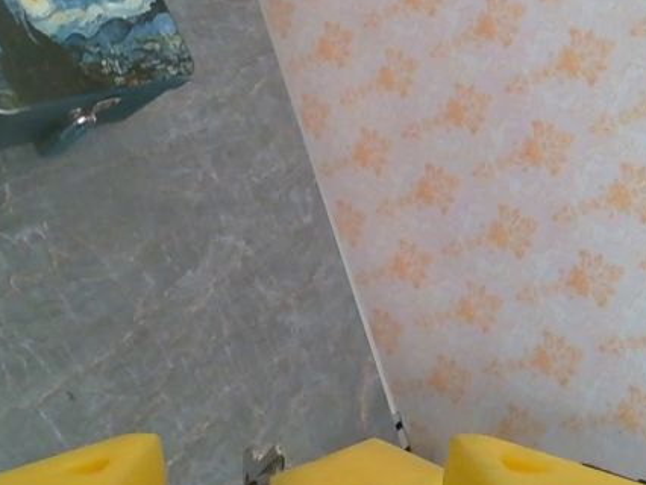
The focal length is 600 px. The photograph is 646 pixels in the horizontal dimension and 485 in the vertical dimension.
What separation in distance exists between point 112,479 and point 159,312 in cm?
36.3

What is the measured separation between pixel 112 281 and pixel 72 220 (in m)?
0.05

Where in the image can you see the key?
(260, 470)

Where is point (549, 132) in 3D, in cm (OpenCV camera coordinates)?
(23.2, -11.3, 62.0)

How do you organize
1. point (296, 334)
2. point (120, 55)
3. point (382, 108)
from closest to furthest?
point (120, 55) → point (296, 334) → point (382, 108)

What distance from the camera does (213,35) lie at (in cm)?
58.4

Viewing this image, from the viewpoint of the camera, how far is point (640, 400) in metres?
0.60

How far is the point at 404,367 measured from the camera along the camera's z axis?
726 millimetres

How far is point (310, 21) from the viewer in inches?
29.49

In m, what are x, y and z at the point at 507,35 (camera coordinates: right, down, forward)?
(0.193, -0.217, 0.632)

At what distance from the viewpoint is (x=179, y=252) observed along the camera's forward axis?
458 mm

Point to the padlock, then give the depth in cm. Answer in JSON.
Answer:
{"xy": [79, 132], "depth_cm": 37.8}

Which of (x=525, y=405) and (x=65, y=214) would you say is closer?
(x=65, y=214)

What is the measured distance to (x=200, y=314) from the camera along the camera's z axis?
0.46 metres

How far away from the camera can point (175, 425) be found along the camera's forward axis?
0.41 m

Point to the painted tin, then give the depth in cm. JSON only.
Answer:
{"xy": [8, 5], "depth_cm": 30.4}

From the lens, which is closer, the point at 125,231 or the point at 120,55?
the point at 120,55

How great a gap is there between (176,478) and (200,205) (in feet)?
0.70

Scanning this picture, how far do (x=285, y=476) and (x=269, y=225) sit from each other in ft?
1.48

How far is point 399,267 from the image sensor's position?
0.72 metres
